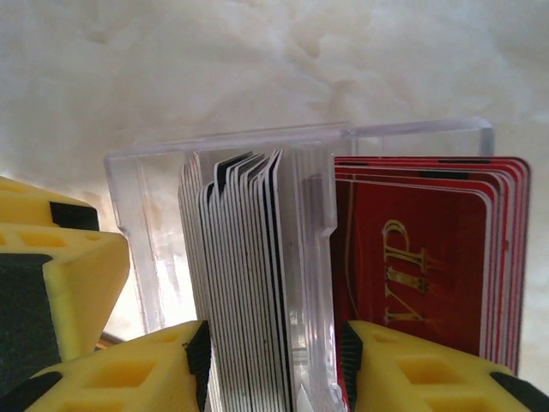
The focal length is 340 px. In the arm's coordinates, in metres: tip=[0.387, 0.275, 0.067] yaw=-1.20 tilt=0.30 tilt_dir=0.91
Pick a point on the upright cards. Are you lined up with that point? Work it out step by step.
Upright cards: pixel (244, 284)
Where the gripper would land: (276, 337)
Error right in the image ≈ -0.008 m
Error up in the image ≈ 0.016 m
Image right, in the arm's axes = (cos(yaw), sin(yaw)) = (cos(-1.20), sin(-1.20)) = (0.362, -0.932)
Image up, in the arm's axes = (-sin(yaw), cos(yaw)) = (0.932, 0.362)
Move = error right * image right + error up * image up = -0.008 * (0.362, -0.932) + 0.016 * (0.932, 0.362) = (0.012, 0.013) m
New position = tip + move = (0.387, 0.275) + (0.012, 0.013) = (0.399, 0.288) m
Distance to move = sqrt(0.012^2 + 0.013^2) = 0.018 m
Lined up (within 0.02 m)? 0.018 < 0.02, so yes
